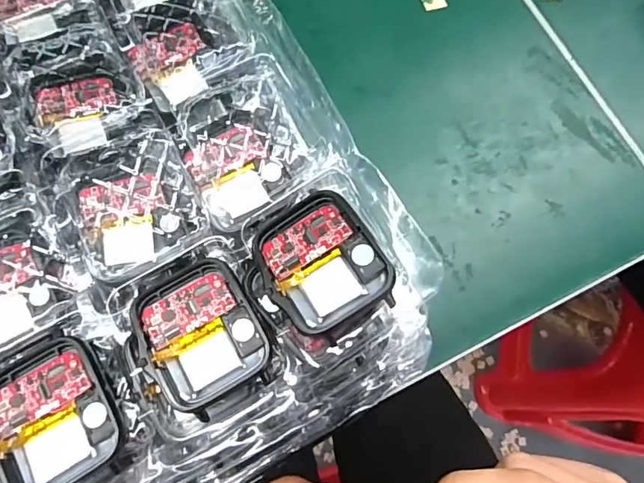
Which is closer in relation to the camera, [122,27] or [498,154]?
[122,27]

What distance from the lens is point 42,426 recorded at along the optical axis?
0.141 metres

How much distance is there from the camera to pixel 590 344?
1032mm

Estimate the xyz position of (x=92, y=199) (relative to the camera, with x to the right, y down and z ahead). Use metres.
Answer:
(-0.087, -0.016, 0.167)

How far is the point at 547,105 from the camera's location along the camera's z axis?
0.985 feet

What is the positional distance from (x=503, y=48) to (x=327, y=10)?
11.6 centimetres

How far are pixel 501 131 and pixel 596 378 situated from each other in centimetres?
60.3

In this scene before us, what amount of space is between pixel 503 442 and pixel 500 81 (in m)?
0.870

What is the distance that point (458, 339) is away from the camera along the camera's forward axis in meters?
0.256

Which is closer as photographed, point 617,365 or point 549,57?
point 549,57

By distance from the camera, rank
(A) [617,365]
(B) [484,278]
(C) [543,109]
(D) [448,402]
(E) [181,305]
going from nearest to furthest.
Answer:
(E) [181,305], (B) [484,278], (C) [543,109], (D) [448,402], (A) [617,365]

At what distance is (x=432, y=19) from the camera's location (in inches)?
12.13

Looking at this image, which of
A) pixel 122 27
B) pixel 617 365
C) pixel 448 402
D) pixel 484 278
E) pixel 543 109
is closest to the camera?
pixel 122 27

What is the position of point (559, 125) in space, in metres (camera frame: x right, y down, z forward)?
(0.145, -0.072, 0.298)

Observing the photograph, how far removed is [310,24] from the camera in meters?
0.296

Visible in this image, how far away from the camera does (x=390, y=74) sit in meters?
0.295

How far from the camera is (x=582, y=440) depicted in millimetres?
860

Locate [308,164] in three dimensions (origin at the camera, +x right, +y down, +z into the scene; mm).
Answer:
(-6, -29, 177)

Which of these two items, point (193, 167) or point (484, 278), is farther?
point (484, 278)

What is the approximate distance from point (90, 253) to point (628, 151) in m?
0.308

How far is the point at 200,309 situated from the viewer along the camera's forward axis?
155 millimetres

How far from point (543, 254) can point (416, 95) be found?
0.120 m

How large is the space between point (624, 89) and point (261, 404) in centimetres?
29.7
